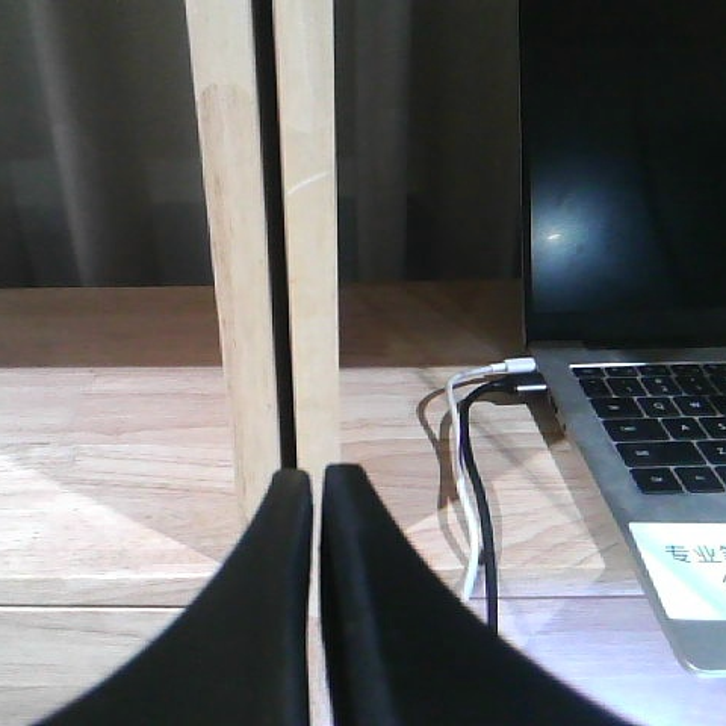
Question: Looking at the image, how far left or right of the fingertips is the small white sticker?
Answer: 16.1 centimeters right or so.

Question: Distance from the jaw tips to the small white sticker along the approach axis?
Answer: Roughly 14.4 centimeters.

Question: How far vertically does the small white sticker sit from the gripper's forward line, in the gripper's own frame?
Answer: About 12.9 centimeters down.

